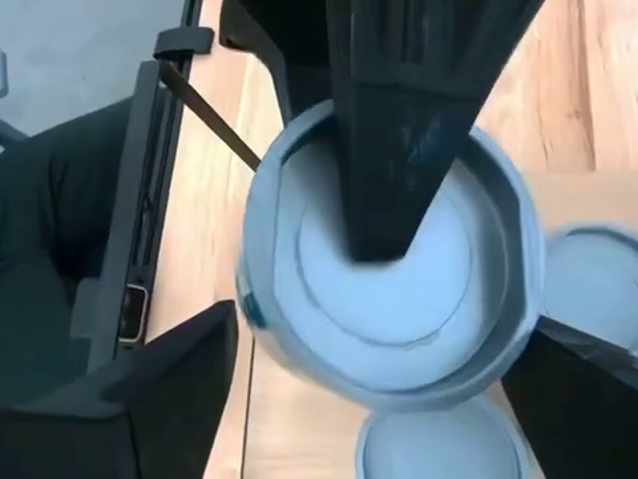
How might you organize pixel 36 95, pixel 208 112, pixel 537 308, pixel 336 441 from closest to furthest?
1. pixel 537 308
2. pixel 208 112
3. pixel 336 441
4. pixel 36 95

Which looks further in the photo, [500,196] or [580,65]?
[580,65]

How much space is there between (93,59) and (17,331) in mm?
1278

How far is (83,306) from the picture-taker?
312 mm

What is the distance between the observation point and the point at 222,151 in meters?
0.381

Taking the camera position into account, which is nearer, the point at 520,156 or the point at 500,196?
the point at 500,196

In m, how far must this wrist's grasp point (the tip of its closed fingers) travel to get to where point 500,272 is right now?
0.033

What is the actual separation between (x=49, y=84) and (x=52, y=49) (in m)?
0.142

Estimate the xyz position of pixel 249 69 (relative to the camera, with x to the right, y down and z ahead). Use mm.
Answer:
(-64, -156, 399)

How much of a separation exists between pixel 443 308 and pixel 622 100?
0.305m

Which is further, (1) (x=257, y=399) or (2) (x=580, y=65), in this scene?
(2) (x=580, y=65)

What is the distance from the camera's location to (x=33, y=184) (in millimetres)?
511

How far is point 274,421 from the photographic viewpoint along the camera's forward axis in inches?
10.31

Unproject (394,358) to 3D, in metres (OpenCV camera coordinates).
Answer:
(0.015, 0.024, 0.088)

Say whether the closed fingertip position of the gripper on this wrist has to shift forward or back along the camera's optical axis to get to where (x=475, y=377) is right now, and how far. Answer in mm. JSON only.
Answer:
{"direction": "back", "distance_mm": 26}

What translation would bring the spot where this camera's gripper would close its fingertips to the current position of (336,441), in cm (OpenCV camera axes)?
(-0.2, 9.9, 14.1)

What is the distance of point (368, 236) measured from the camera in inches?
3.68

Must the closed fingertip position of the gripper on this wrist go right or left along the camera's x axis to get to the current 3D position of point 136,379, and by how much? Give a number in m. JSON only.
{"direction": "left", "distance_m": 0.041}

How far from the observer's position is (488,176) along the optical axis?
9.7 cm

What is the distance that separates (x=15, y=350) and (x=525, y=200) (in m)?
0.482

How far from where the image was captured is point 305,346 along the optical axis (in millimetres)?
87

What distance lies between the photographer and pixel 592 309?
0.637ft

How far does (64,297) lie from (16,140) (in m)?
0.542

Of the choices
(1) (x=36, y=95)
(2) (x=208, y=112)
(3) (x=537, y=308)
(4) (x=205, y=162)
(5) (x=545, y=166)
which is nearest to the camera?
(3) (x=537, y=308)

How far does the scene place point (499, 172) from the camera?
95mm

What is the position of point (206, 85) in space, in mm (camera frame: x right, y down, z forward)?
(-105, -144, 405)

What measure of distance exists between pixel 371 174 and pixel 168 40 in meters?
0.411
